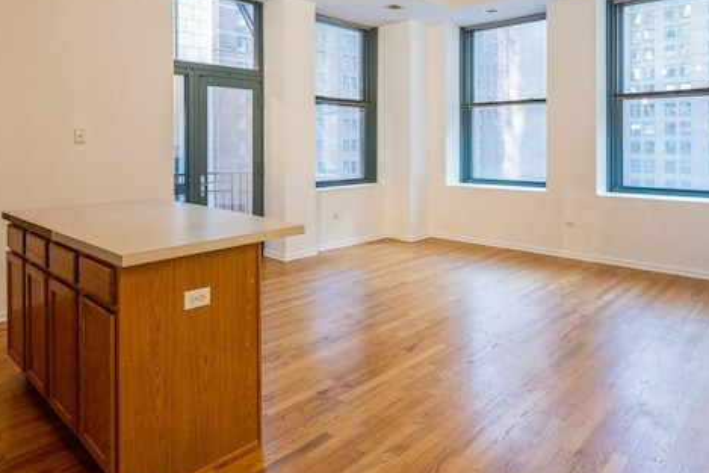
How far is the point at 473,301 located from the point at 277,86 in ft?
9.80

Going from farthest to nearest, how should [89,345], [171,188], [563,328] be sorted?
[171,188] → [563,328] → [89,345]

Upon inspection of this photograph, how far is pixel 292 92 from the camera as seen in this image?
567cm

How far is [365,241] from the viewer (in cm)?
696

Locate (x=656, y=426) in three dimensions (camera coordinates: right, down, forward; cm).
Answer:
(131, 83, 251)

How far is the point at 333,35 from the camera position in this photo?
6.54 metres

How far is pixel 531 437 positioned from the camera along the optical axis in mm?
2407

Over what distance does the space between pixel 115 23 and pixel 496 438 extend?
3850mm

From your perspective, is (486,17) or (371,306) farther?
(486,17)

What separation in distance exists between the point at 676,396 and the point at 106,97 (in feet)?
13.5

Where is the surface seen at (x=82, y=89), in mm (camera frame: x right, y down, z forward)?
(-2023, -1089, 3929)

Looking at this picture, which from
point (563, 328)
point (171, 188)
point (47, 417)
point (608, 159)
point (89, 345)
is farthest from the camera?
point (608, 159)

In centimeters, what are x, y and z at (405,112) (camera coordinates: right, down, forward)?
(64, -155, 682)

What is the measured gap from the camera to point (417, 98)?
690 cm

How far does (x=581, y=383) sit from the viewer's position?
2.96 m

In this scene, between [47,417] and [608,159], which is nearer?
[47,417]

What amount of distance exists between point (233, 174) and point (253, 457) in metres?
3.89

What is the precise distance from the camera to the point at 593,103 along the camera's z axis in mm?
5704

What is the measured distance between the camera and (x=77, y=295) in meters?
2.01

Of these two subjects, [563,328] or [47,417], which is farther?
[563,328]

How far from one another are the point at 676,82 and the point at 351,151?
3575 millimetres

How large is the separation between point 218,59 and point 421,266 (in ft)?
9.58

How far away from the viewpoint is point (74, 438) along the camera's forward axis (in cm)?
228
